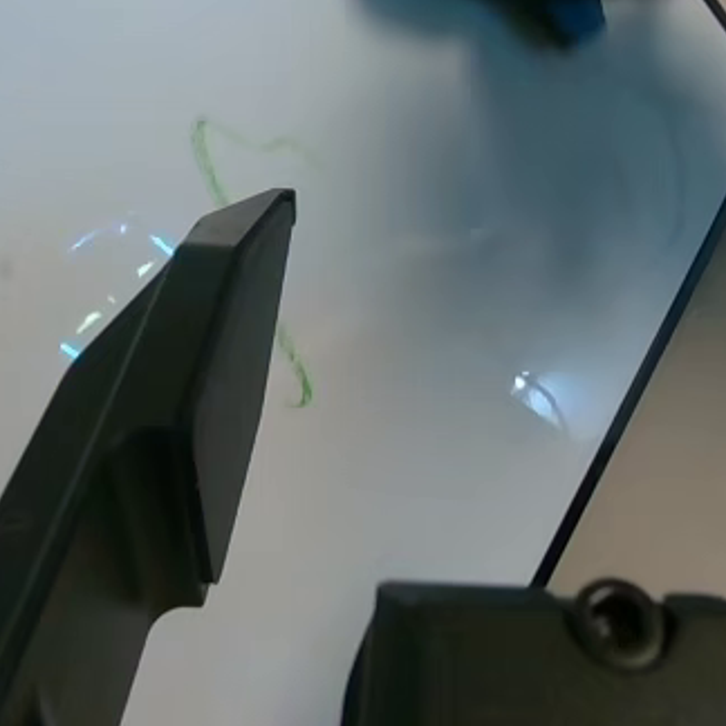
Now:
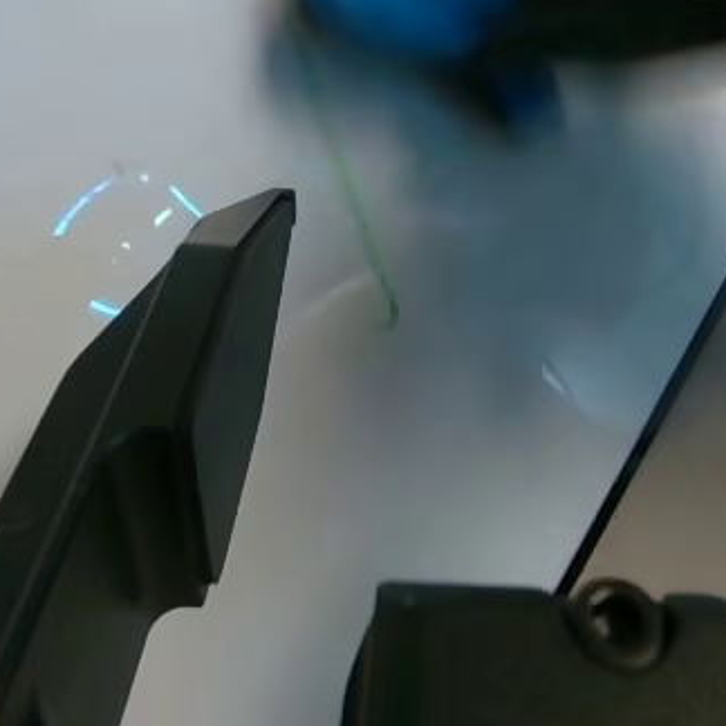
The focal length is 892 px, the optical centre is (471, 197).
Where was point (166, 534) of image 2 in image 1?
on the gripper
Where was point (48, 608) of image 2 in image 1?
on the gripper
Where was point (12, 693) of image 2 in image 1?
on the gripper
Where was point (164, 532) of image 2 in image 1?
on the gripper
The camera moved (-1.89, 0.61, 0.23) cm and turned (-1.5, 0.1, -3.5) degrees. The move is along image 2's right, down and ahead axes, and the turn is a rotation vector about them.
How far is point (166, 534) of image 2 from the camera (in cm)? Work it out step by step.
Match in image 1: it moves with the camera, so can't triangulate
Estimated depth ~ 8.4 cm
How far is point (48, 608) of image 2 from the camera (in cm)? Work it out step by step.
Match in image 1: it moves with the camera, so can't triangulate
Estimated depth ~ 6.4 cm
